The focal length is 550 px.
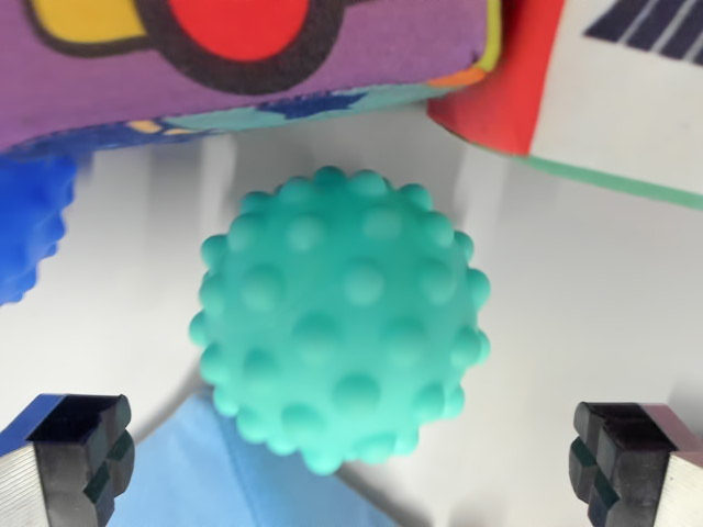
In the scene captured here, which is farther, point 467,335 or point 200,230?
point 200,230

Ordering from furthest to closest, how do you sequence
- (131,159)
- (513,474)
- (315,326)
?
(513,474) > (131,159) > (315,326)

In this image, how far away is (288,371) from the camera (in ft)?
0.343

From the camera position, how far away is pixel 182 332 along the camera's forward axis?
0.558ft

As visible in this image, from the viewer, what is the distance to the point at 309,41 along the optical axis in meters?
0.071

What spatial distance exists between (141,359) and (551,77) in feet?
0.478

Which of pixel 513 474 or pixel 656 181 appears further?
pixel 513 474

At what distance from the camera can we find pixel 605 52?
7.4 centimetres

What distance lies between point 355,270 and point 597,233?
0.092m

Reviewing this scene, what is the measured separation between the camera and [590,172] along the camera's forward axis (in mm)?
80

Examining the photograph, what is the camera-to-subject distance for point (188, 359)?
0.173m

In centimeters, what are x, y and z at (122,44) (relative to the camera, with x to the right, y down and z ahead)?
(-3.0, -2.8, 7.1)

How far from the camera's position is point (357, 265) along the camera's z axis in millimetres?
101

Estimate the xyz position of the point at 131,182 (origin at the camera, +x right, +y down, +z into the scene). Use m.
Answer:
(-0.064, -0.023, 0.156)

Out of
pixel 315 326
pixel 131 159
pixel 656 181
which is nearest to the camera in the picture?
pixel 656 181

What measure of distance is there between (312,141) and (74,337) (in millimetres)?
95

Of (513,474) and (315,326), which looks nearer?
(315,326)

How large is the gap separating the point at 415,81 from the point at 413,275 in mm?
40

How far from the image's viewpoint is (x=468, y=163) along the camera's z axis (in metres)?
0.154

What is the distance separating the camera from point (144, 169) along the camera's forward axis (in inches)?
6.11

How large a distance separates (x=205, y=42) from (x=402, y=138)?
8.8 centimetres

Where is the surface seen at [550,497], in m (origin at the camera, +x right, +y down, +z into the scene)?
(0.064, 0.078, 0.187)

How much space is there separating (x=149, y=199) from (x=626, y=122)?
125 mm
